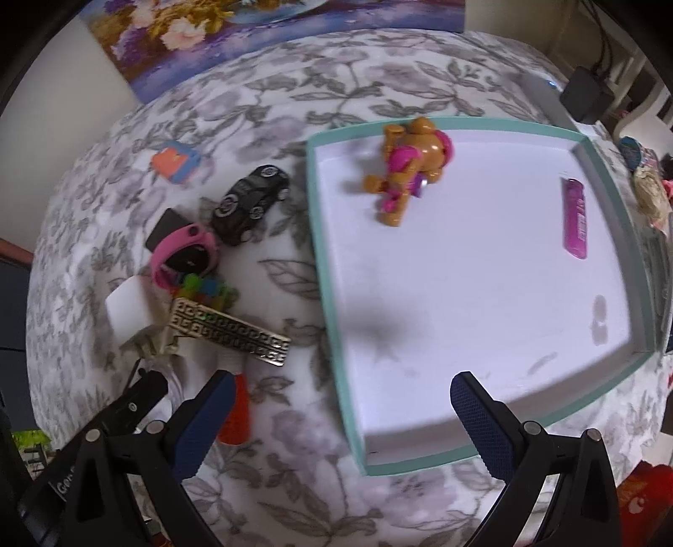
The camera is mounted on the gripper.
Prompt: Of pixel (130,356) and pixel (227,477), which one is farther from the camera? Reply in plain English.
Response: Of pixel (227,477) and pixel (130,356), the one with the larger depth is pixel (130,356).

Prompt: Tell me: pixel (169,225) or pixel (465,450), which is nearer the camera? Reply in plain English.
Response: Out of pixel (169,225) and pixel (465,450), closest to the camera is pixel (465,450).

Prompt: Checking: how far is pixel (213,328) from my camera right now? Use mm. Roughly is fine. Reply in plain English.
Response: From where the picture was taken, pixel (213,328) is about 145 millimeters away.

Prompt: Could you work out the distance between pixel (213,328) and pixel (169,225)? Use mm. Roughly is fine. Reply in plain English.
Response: As the crow flies, pixel (213,328) to pixel (169,225) is 101 millimeters.

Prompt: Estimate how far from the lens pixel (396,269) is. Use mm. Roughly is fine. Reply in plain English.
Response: Pixel (396,269) sits 168 millimeters from the camera.

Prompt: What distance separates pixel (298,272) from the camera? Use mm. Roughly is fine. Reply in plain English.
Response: Pixel (298,272) sits 181 millimeters from the camera.

